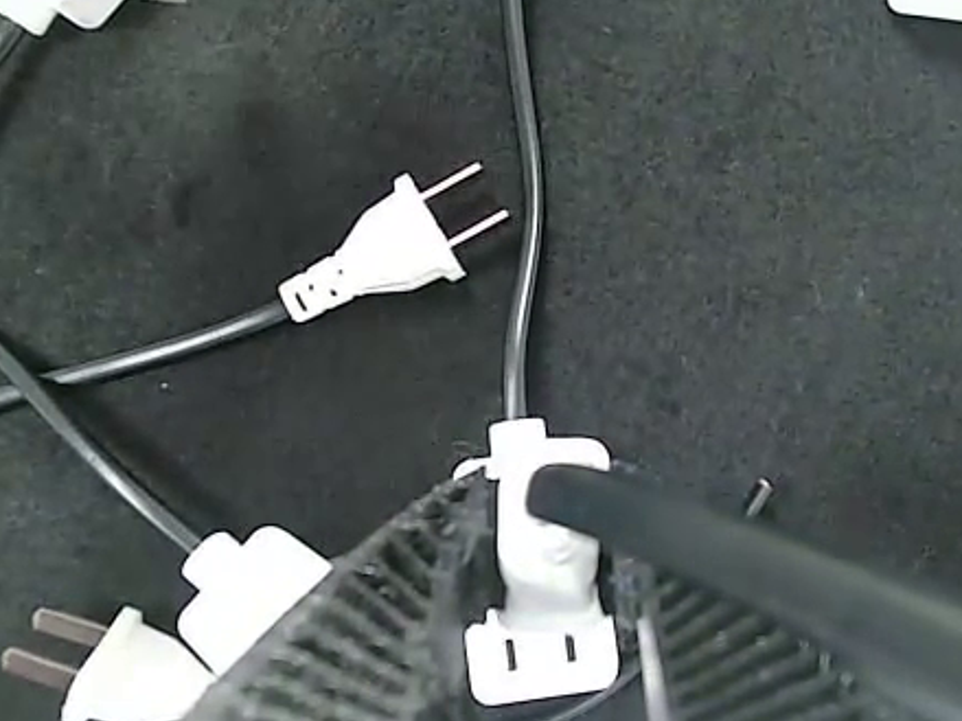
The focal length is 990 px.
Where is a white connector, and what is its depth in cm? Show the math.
Location: (397, 250)
Endpoints: (379, 203), (402, 289)
Apparent span = √((402 - 379)² + (289 - 203)²) = 89 px
Real span ≈ 2.0 cm
Depth = focal length · real span / apparent span = 990 · 2.0 / 89 = 22.2 cm
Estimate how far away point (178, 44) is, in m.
0.234
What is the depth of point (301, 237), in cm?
22.7
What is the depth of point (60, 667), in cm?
20.1
